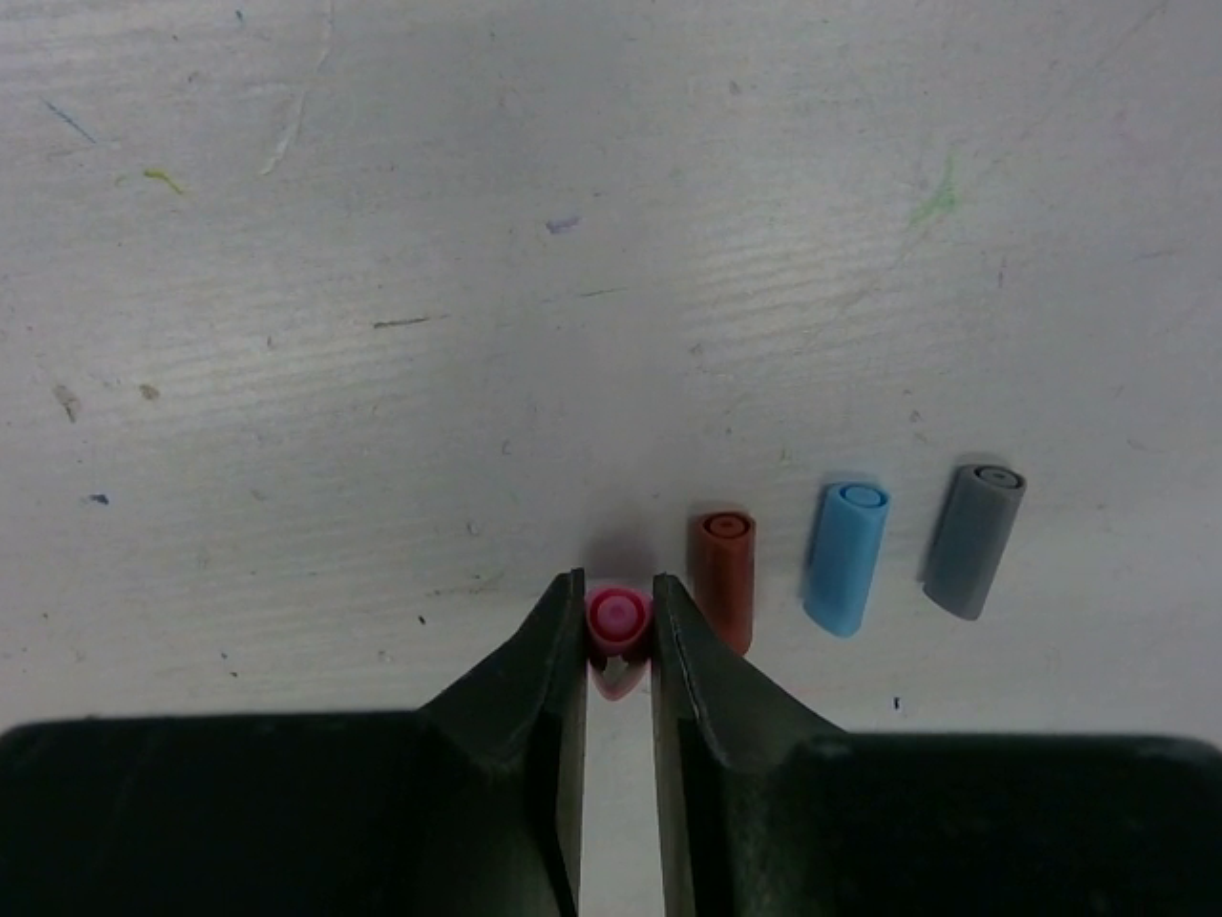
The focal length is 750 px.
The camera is 127 millimetres above the work surface.
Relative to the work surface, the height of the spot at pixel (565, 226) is 0 millimetres.
